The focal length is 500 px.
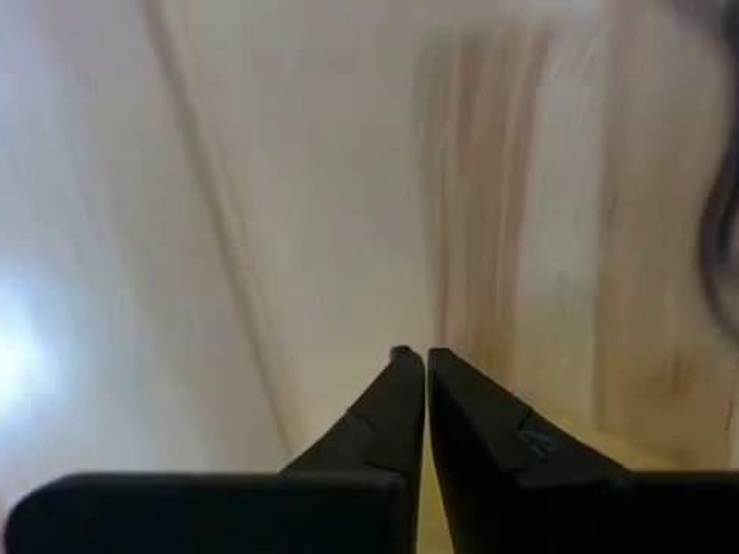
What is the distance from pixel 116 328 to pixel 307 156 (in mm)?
83

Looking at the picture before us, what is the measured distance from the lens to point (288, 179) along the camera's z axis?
0.130m

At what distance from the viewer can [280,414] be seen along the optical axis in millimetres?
163

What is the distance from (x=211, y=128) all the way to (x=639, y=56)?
4.02 inches

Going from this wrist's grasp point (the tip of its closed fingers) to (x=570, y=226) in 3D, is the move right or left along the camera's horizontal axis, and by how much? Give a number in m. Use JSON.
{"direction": "right", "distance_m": 0.039}

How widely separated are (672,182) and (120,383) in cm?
17.2

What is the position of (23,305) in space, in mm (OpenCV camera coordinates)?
(-107, 9, 155)

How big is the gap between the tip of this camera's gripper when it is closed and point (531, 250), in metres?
0.046

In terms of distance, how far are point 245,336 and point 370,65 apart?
0.085 meters

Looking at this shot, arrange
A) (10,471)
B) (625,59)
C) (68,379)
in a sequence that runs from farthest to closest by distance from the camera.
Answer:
(10,471)
(68,379)
(625,59)

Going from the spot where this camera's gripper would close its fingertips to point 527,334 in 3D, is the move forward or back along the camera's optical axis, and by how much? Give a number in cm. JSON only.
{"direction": "forward", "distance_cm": 3.3}

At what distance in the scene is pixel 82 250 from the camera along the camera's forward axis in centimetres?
14.5

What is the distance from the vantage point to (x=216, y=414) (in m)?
0.166

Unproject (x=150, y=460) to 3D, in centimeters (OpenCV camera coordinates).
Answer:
(-7.8, 6.6, 17.8)

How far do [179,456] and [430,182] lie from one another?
129 millimetres

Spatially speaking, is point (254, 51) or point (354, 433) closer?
point (354, 433)

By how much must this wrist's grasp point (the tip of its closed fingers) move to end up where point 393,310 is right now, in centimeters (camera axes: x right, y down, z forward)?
(-0.6, -1.1, 3.4)

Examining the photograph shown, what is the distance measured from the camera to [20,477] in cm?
18.9

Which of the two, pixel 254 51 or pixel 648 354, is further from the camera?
pixel 648 354

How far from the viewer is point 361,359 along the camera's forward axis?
0.495ft

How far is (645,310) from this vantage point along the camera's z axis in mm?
135

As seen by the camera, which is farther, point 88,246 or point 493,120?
point 88,246

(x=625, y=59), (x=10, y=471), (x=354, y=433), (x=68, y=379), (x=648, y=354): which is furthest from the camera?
(x=10, y=471)

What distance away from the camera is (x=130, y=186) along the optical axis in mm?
135

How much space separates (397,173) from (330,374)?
66mm

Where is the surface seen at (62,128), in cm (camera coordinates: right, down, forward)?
(-8.0, -3.9, 13.0)

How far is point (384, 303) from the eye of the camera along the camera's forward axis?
0.142m
